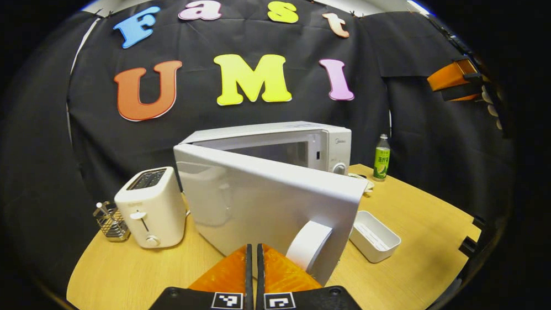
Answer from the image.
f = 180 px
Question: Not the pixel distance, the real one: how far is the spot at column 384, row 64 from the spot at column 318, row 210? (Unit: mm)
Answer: 1202

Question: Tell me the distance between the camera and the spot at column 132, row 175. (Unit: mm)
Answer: 534

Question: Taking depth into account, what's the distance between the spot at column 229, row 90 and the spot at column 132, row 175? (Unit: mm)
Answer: 572

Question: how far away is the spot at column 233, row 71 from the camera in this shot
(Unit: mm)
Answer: 681

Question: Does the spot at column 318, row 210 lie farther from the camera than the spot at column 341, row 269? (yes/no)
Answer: no

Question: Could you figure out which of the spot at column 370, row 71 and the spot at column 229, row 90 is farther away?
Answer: spot at column 370, row 71

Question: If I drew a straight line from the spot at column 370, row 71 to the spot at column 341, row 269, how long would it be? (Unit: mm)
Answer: 1118

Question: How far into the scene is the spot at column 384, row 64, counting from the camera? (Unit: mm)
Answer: 822

